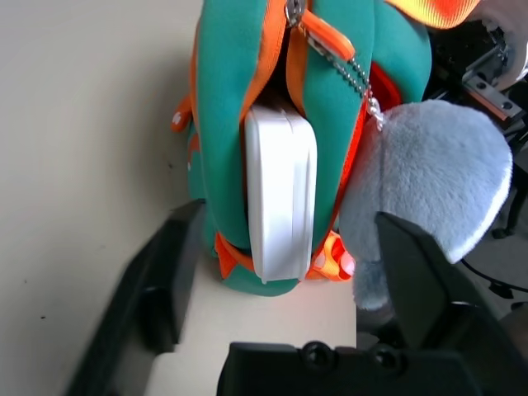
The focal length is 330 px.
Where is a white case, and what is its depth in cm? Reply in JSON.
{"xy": [281, 148], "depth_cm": 14.2}
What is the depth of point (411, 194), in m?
0.15
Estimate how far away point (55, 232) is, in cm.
28.9
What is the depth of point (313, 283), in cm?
35.0
